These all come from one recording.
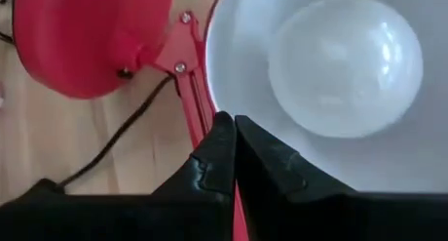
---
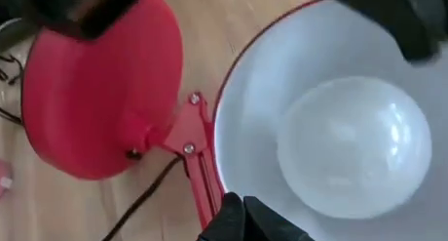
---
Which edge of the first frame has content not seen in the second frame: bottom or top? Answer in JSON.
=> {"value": "bottom"}
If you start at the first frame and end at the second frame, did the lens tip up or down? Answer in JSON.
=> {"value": "up"}
